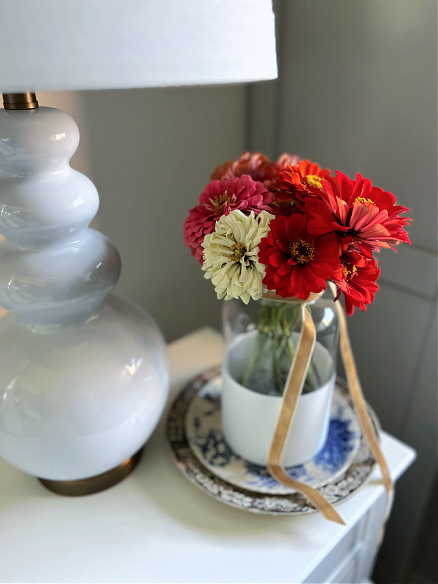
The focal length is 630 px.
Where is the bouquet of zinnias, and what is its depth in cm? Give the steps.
Pixel: (292, 230)
Opposite edges: (185, 222), (407, 238)
Size in pixels = √((407 − 185)² + (238 − 222)²) = 223 px
Physical size ≈ 22.8 cm
Depth = focal length × physical size ÷ size in pixels = 630 × 22.8 ÷ 223 = 64.4 cm
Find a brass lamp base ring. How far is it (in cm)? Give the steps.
Pixel: (93, 481)
Opposite edges: (50, 490), (137, 464)
Size in pixels = √((137 − 50)² + (490 − 464)²) = 91 px
Physical size ≈ 11.8 cm
Depth = focal length × physical size ÷ size in pixels = 630 × 11.8 ÷ 91 = 81.7 cm
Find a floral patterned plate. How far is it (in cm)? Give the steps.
Pixel: (221, 453)
Opposite edges: (169, 437), (369, 474)
Size in pixels = √((369 − 169)² + (474 − 437)²) = 203 px
Physical size ≈ 27.4 cm
Depth = focal length × physical size ÷ size in pixels = 630 × 27.4 ÷ 203 = 85.0 cm
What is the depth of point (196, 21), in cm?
55.9
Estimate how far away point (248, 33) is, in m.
0.592
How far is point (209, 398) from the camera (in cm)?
97.1
